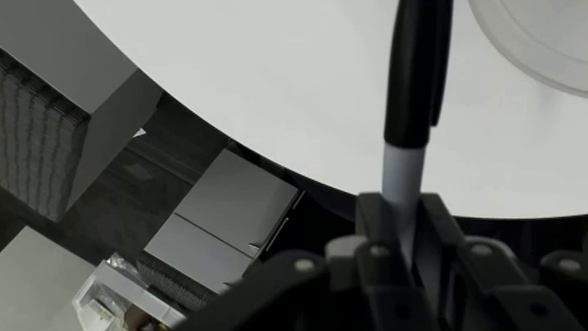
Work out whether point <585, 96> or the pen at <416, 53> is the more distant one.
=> point <585, 96>
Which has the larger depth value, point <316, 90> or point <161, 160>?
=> point <161, 160>
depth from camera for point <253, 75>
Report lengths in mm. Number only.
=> 452
